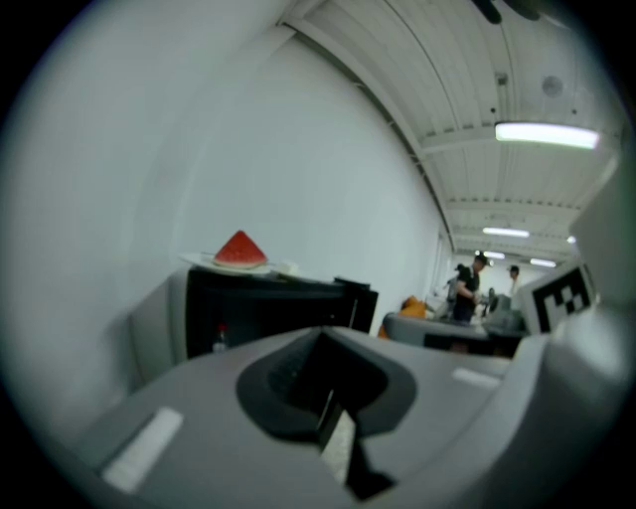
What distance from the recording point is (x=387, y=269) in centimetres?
133.3

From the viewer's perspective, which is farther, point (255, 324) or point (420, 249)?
point (420, 249)

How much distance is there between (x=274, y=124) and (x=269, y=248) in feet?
1.956

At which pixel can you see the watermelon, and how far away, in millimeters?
(240, 247), 236 millimeters

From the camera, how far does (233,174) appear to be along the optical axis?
50.5 cm

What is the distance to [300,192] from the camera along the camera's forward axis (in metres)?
0.704

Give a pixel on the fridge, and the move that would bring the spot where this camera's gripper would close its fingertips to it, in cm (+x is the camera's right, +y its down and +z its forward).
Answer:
(267,312), offset (-20.8, 17.7, 44.2)

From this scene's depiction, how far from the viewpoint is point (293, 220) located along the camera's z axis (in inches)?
27.56

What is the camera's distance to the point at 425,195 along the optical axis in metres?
2.019

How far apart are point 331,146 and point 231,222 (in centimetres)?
72.3

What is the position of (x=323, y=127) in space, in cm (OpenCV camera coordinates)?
(2.9, -75.9, 73.9)

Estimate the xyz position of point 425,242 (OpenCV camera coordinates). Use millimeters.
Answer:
(1757, -201, 2148)

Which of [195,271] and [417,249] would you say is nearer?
[195,271]

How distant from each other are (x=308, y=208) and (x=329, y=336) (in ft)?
2.330

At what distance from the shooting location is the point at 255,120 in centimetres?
51.1

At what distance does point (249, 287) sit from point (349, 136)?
44.90 inches

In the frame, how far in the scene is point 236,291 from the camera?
0.664 feet

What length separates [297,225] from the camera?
715mm
